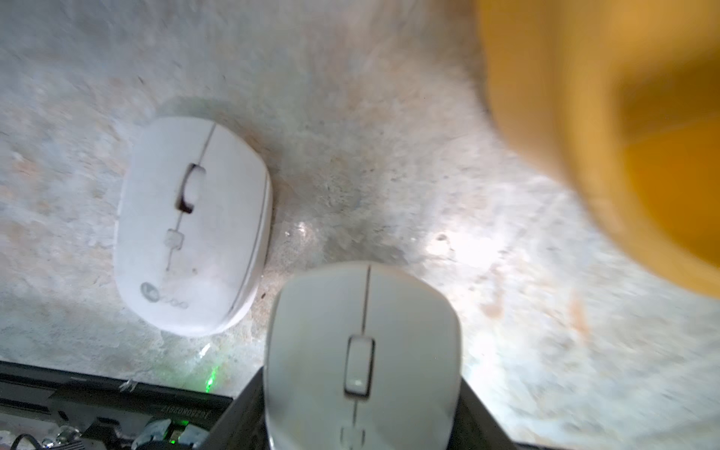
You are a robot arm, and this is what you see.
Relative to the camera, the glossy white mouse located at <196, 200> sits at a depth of 96 mm.
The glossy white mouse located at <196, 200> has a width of 58 mm.
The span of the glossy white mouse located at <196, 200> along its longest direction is 86 mm.
